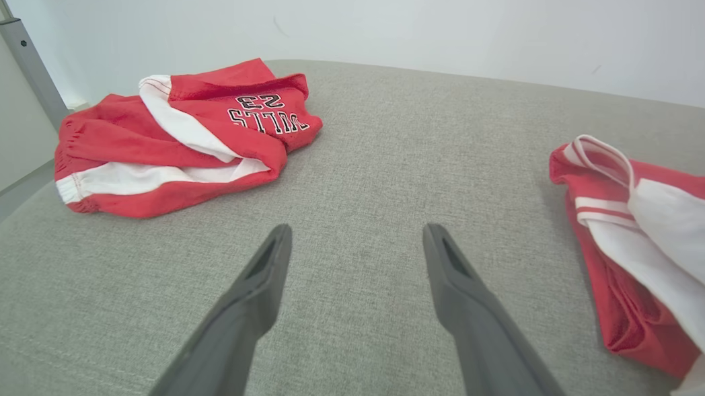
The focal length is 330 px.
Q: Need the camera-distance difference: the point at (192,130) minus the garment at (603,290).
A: Estimated 6.6 cm.
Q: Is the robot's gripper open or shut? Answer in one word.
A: Open
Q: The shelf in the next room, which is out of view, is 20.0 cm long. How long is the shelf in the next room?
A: The shelf in the next room is 20.0 cm long.
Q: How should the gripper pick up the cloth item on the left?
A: Pinch a raised fold of the fabric gently and lift it slowly so it doesn't snag or slip.
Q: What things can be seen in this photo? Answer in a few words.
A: Red and white clothing, grey surface, pale wall, gripper fingers
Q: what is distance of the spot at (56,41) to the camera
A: Maybe 75.5 cm.
